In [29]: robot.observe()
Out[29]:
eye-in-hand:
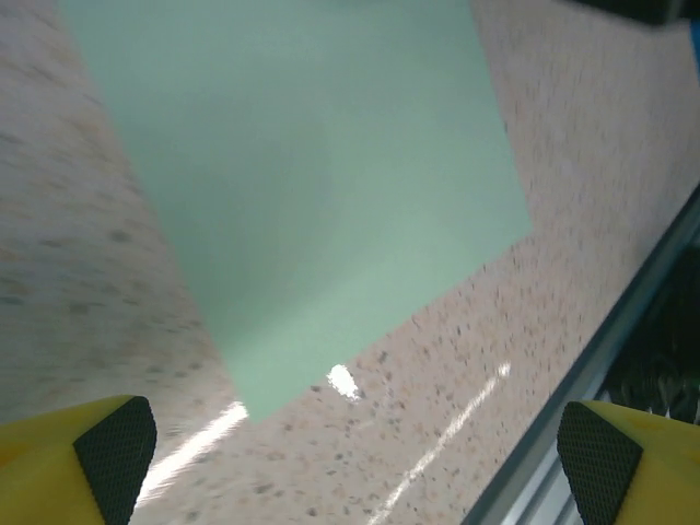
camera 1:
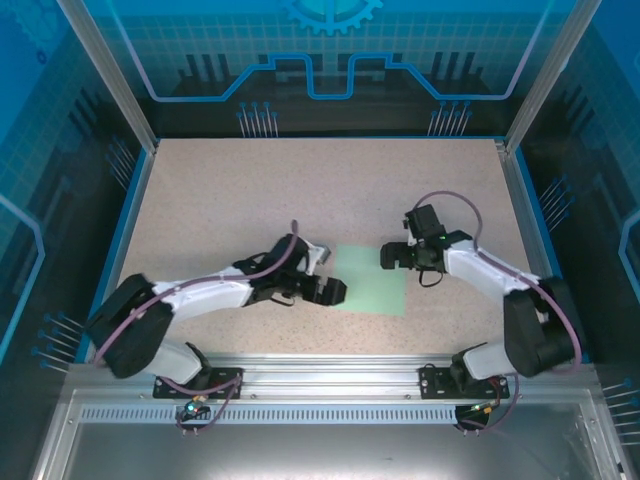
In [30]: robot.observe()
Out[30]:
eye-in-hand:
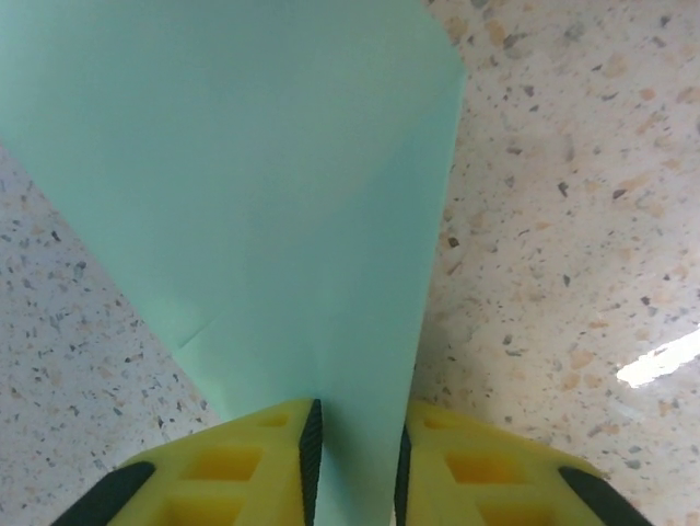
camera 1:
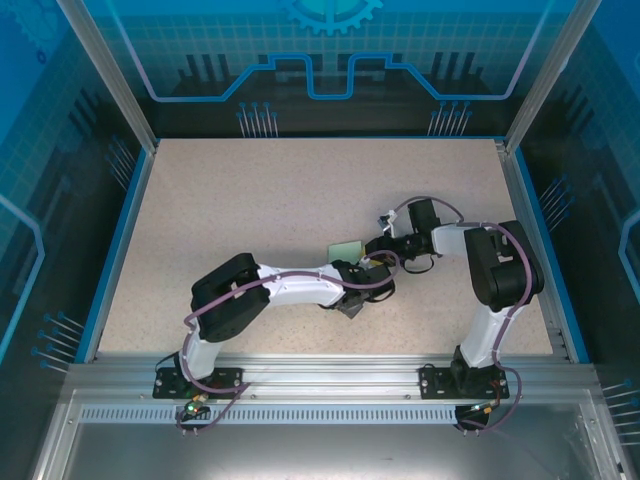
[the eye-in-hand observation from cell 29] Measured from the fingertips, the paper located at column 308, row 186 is 3.8 inches away.
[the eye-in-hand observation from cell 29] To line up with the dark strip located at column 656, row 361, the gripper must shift right.
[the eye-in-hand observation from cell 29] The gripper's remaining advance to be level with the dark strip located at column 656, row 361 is 7.1 inches.
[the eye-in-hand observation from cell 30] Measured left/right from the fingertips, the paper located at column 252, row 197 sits 1.0 inches left.
